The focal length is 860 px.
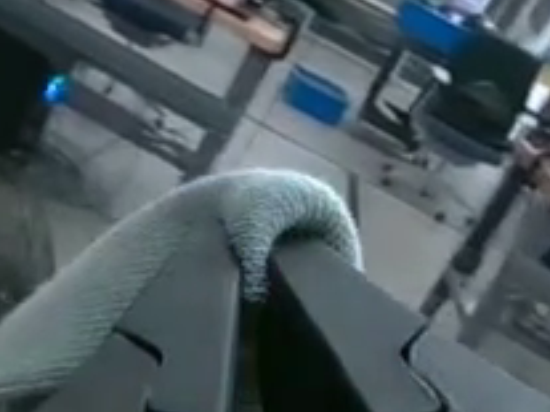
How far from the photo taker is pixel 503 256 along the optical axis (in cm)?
328.7

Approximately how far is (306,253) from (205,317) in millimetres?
20

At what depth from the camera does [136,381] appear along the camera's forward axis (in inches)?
2.60

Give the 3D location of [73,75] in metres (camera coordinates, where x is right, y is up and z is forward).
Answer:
(-0.694, 0.446, 2.876)

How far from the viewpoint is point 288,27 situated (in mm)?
3082

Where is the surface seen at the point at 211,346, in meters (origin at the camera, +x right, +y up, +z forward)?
(-0.005, -0.011, 0.072)

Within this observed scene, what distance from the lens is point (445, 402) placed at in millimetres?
65

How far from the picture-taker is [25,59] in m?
2.73

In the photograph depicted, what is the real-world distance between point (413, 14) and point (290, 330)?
448.7 cm

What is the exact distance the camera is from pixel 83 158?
3136mm

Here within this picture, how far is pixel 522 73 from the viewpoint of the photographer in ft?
14.44

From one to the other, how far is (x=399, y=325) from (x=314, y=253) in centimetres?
1.8

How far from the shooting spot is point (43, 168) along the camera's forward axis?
293.3cm

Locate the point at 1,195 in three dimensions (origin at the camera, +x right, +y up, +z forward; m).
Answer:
(-0.552, 0.021, 1.694)

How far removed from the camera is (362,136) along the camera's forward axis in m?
4.90
